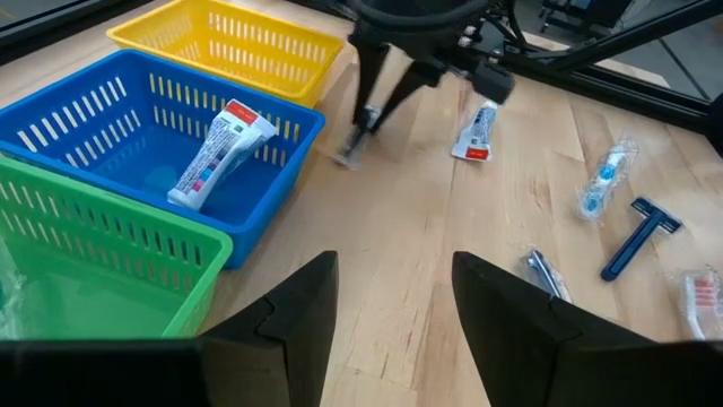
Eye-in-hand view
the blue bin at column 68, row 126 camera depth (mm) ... 223
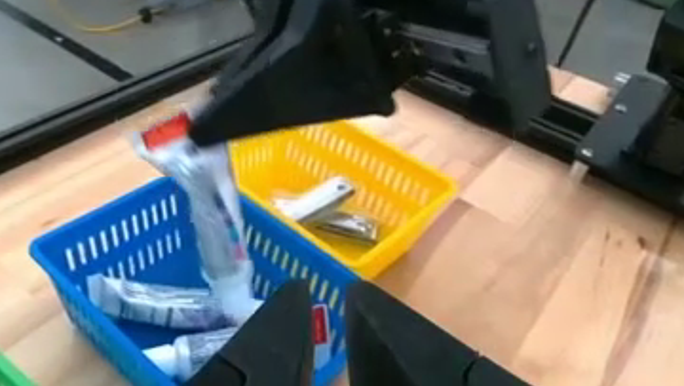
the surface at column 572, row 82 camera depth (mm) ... 659
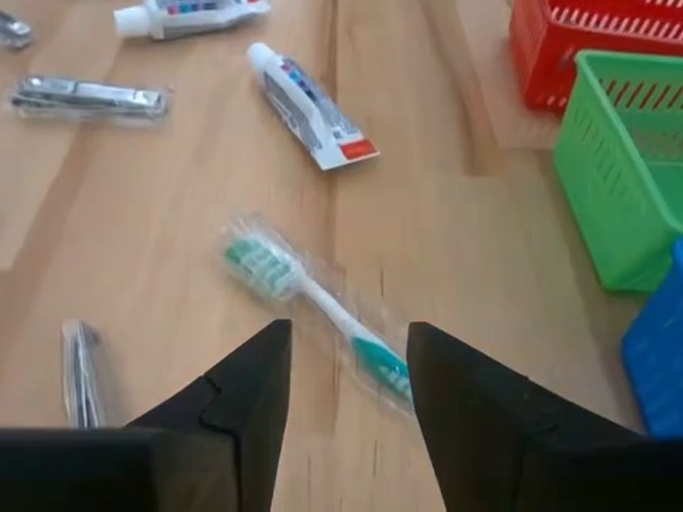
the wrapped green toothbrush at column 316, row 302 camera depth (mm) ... 192
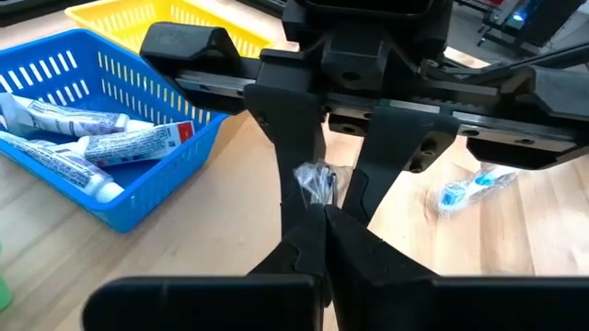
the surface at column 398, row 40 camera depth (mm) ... 113
